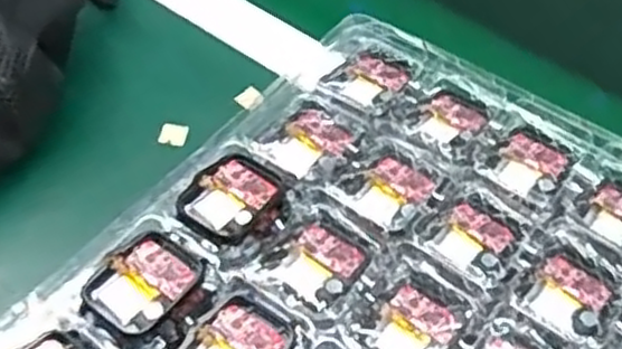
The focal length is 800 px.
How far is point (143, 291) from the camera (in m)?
0.334
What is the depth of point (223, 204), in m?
0.365
